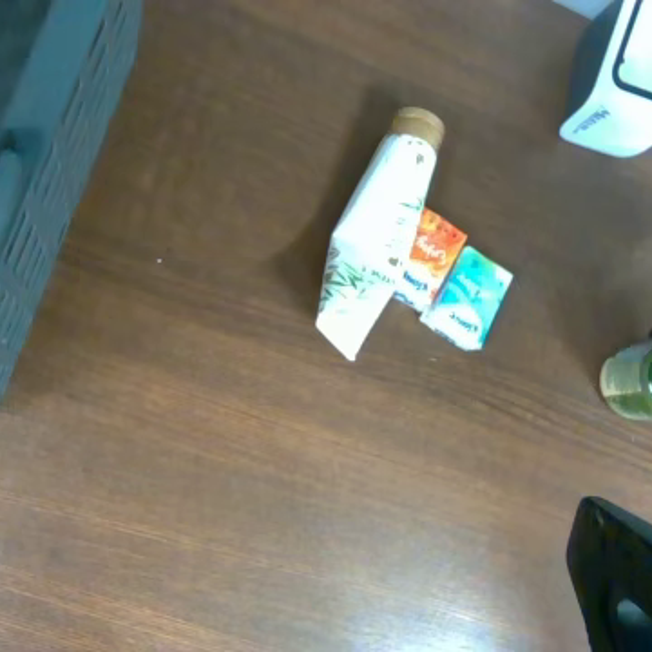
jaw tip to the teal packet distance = 422 millimetres.
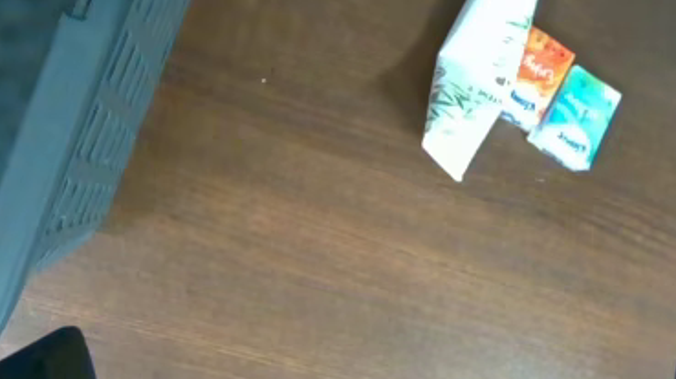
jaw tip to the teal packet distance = 421 millimetres.
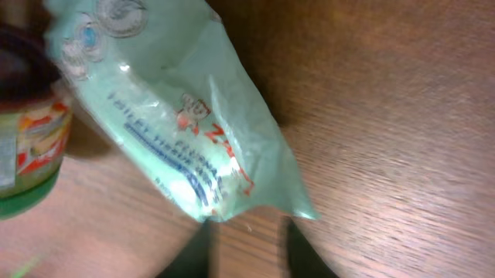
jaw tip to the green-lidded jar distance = 112 millimetres.
